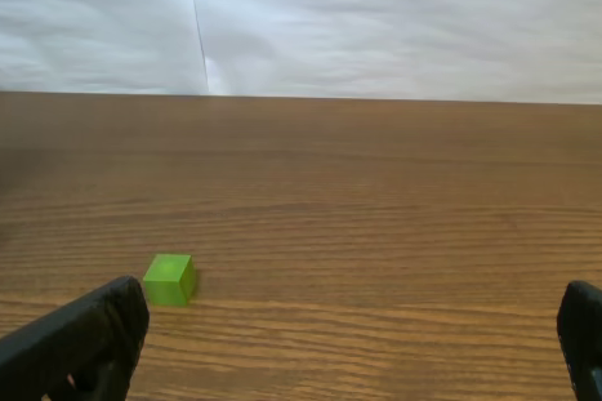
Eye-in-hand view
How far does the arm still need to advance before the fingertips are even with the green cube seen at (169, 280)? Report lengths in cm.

15.4 cm

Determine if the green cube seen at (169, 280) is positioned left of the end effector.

Yes

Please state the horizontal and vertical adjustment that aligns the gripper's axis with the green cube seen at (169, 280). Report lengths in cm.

Left 13.3 cm, down 13.7 cm

